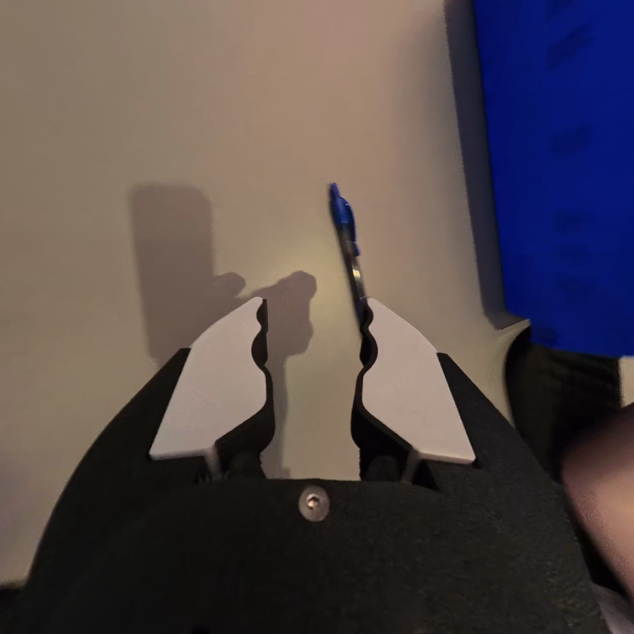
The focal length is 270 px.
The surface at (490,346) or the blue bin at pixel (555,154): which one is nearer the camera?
blue bin at pixel (555,154)
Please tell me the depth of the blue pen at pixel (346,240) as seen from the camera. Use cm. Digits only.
20.2
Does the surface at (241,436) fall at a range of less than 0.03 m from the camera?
No.
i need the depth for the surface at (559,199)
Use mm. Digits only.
178
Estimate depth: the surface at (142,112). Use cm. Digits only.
16.5
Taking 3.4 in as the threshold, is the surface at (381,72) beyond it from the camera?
Yes.
